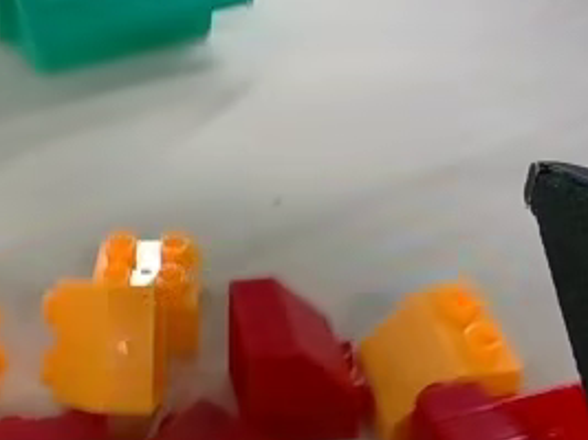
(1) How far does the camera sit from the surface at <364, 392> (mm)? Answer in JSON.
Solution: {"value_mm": 232}
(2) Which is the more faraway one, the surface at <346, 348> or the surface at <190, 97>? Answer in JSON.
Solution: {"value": "surface at <190, 97>"}
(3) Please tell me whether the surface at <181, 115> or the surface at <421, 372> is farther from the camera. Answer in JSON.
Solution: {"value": "surface at <181, 115>"}
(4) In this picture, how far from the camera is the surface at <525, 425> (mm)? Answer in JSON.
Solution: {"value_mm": 203}
